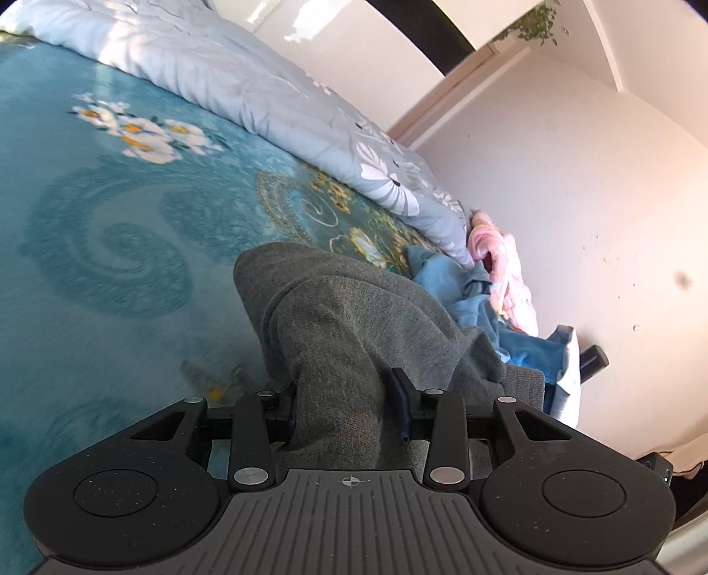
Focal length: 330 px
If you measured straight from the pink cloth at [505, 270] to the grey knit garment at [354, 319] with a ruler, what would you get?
82.2 cm or so.
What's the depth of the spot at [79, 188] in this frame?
It's roughly 19.8 cm from the lens.
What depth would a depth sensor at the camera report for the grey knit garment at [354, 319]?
15.0 cm, roughly.
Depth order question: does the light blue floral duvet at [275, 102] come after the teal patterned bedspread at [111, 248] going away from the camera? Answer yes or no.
yes
